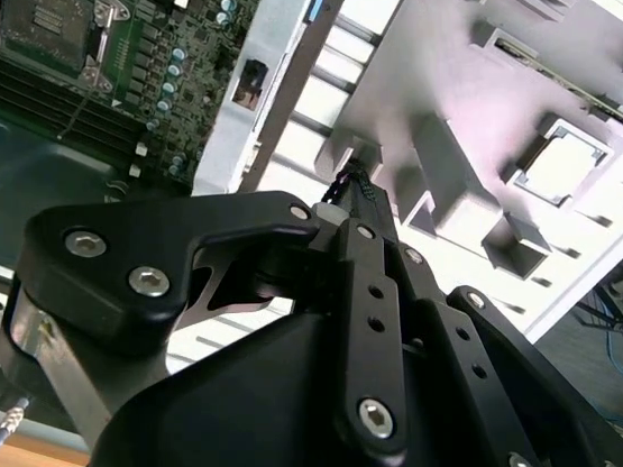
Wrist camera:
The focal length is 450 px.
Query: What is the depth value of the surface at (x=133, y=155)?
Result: Looks like 36 cm.
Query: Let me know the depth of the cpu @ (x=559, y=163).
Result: I'd estimate 34 cm.
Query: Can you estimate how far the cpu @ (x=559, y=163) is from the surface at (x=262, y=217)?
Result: roughly 32 cm
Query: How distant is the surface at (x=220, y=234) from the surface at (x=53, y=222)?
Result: About 3 cm, straight-line.
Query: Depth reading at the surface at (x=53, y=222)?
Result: It's roughly 8 cm from the lens.
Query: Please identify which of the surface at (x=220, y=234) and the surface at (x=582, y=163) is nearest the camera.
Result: Going with the surface at (x=220, y=234).
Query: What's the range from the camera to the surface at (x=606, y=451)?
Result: 8 cm from the camera.
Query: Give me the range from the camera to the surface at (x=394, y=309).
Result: Maybe 9 cm.
